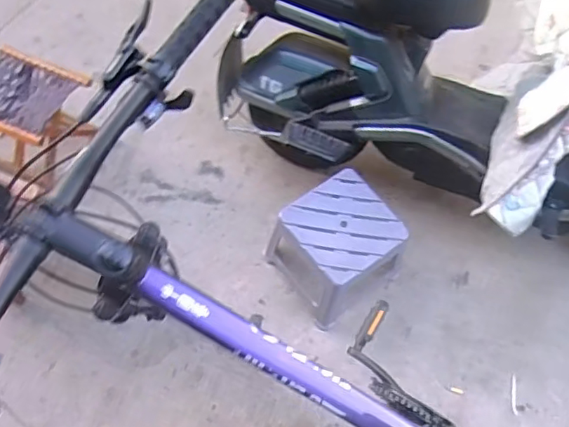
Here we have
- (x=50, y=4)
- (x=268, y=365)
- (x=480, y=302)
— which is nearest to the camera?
(x=268, y=365)

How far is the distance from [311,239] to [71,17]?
1088 mm

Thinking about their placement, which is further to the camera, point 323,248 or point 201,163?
point 201,163

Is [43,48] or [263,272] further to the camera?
[43,48]

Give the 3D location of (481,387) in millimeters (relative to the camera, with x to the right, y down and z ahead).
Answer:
(511, 450, 1410)

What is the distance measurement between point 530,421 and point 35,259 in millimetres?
1304

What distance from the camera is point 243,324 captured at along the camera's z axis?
0.670 m

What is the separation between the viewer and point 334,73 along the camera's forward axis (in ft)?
4.341

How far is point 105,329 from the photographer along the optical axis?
1406mm

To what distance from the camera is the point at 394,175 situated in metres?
1.580

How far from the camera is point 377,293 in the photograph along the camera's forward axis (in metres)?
1.490

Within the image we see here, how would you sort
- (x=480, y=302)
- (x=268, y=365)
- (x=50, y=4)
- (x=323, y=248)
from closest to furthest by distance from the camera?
1. (x=268, y=365)
2. (x=323, y=248)
3. (x=480, y=302)
4. (x=50, y=4)

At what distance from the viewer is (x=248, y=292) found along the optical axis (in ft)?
4.910

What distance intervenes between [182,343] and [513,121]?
0.966 m

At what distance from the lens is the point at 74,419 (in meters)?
1.343

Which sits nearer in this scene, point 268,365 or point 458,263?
point 268,365

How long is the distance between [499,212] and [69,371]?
1.134m

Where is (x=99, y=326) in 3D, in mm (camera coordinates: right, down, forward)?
(-484, 296, 1420)

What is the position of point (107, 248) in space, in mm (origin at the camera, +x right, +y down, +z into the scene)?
(-178, 35, 545)

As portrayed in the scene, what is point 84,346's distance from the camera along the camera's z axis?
1.408 m

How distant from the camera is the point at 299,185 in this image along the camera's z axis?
167.1cm

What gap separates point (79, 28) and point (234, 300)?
99.9 centimetres

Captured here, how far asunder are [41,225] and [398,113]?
0.976m
